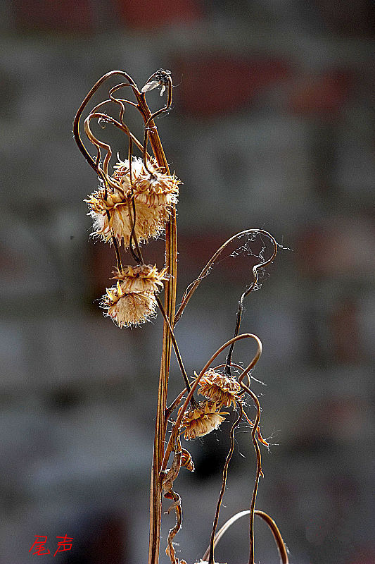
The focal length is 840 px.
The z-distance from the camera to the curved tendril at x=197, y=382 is 25.3 cm.
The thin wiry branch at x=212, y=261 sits 26.6 cm from the camera.
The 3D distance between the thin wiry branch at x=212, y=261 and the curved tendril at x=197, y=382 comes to 3.9 cm.
